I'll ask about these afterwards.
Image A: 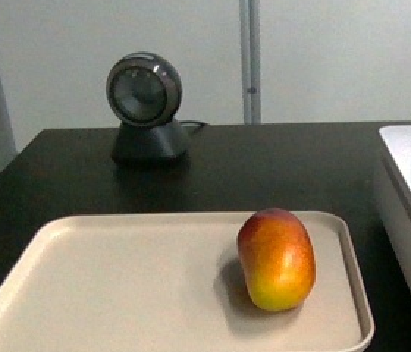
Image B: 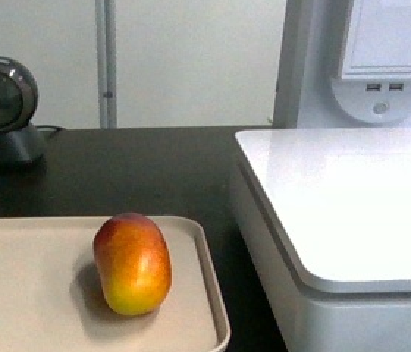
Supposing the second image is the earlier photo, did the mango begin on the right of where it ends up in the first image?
No.
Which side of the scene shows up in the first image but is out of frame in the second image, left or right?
Left.
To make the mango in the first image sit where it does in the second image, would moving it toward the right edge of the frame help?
No.
